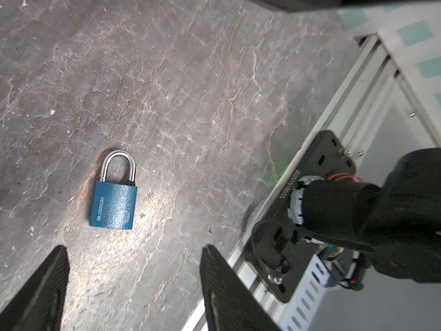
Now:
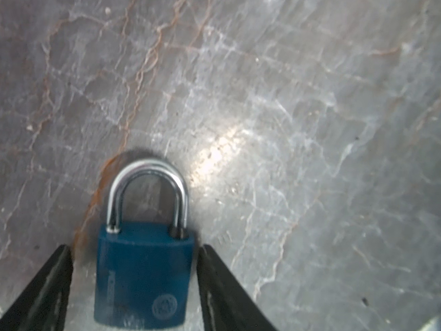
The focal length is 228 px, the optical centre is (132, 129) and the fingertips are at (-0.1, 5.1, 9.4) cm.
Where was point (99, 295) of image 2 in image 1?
[94, 210]
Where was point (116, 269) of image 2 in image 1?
[104, 196]
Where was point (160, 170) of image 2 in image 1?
[125, 155]
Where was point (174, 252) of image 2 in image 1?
[129, 189]
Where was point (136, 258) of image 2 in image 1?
[114, 191]
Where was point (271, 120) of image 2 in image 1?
[168, 142]
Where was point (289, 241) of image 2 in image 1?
[177, 198]
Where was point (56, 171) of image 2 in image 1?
[77, 154]
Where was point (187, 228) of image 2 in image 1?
[134, 183]
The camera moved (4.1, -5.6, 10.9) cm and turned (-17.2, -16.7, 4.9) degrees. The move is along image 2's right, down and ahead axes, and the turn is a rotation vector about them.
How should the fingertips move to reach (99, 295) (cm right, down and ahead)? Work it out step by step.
Same point in image 1: (94, 210)
Lens distortion: small
Without the rotation = (94, 210) rotated by (17.2, 16.7, -4.9) degrees = (165, 138)
Shift in y = 138 - 295 = -157 px
Pixels from centre = 138 - 129 = 9 px
Depth = (focal length * move down - pixels from centre * move ahead) / shift = (228 * (-5.6) - 9 * 10.9) / (-157) = (-1276.8 - 98.1) / (-157) = -1374.9 / (-157) = 8.8 cm
Right of the camera ~ -1.3 cm
Down from the camera ~ 6.0 cm
Offset = (right, down, depth) - fingertips = (-1.3, 6.0, 8.8) - (-0.1, 5.1, 9.4) = (-1.2, 0.9, -0.6) cm
Is that point where the fingertips would close? yes
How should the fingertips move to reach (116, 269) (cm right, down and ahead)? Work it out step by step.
Same point in image 1: (104, 196)
Lens distortion: small
Without the rotation = (104, 196) rotated by (17.2, 16.7, -4.9) degrees = (174, 125)
Shift in y = 125 - 269 = -144 px
Pixels from centre = 125 - 129 = -4 px
Depth = (focal length * move down - pixels from centre * move ahead) / shift = (228 * (-5.6) - (-4) * 10.9) / (-144) = (-1276.8 - (-43.6)) / (-144) = -1233.2 / (-144) = 8.6 cm
Right of the camera ~ -0.6 cm
Down from the camera ~ 4.9 cm
Offset = (right, down, depth) - fingertips = (-0.6, 4.9, 8.6) - (-0.1, 5.1, 9.4) = (-0.5, -0.2, -0.8) cm
Is that point where the fingertips would close? yes
